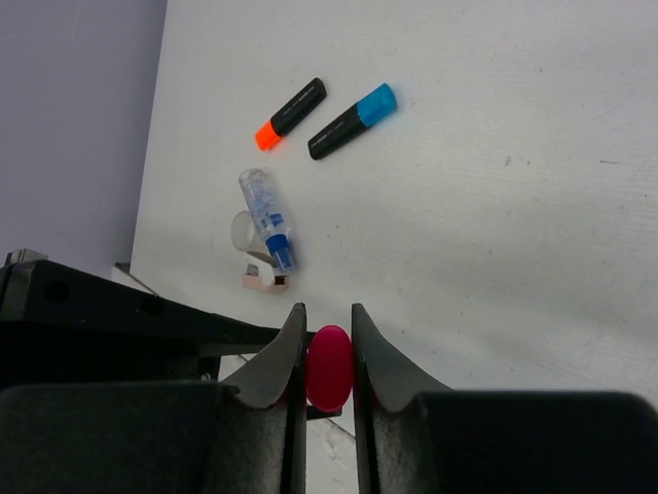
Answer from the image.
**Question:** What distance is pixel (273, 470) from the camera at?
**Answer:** 2.4 inches.

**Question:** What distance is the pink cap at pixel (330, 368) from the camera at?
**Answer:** 4.9 inches.

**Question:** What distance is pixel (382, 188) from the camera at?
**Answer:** 14.5 inches.

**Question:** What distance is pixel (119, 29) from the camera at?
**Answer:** 26.6 inches.

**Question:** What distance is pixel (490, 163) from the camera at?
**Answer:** 11.9 inches.

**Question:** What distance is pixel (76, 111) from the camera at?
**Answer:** 26.0 inches.

